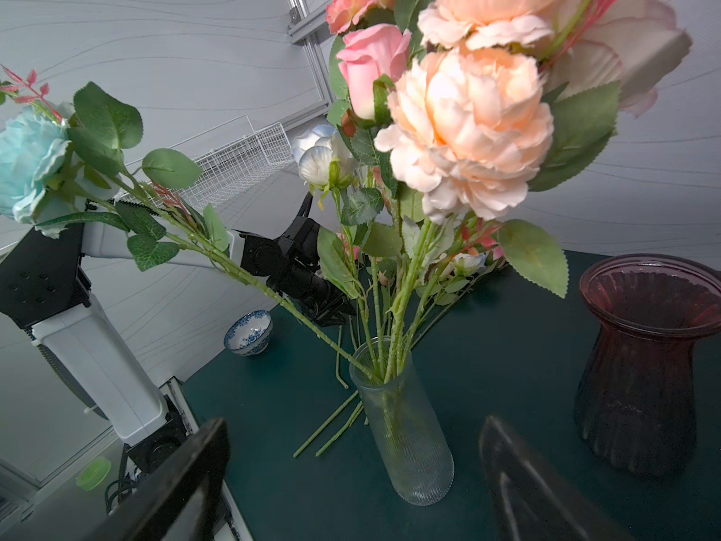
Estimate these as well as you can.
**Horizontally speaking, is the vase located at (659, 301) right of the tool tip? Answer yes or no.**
yes

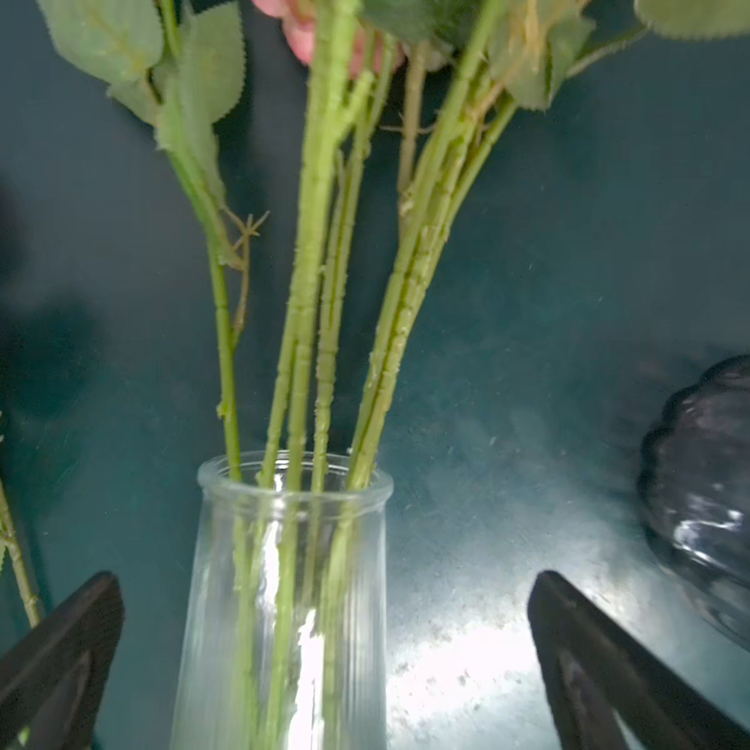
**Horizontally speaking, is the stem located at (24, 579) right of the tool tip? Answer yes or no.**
no

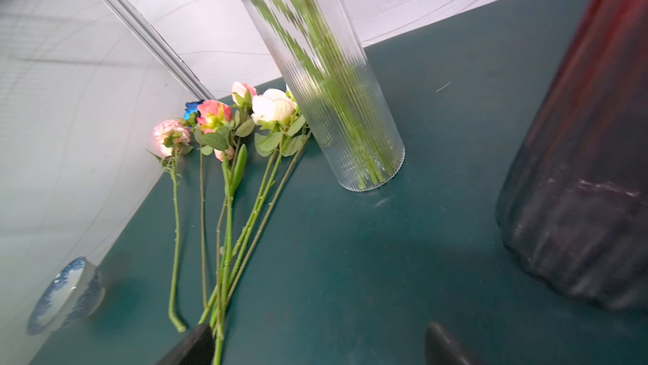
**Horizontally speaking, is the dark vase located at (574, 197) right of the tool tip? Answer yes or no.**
yes

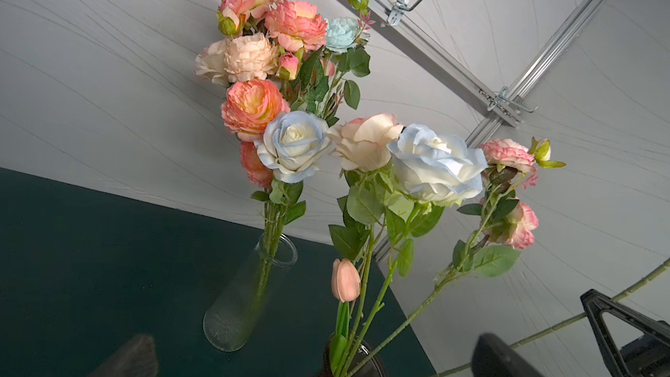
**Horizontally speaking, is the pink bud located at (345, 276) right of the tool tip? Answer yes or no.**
yes

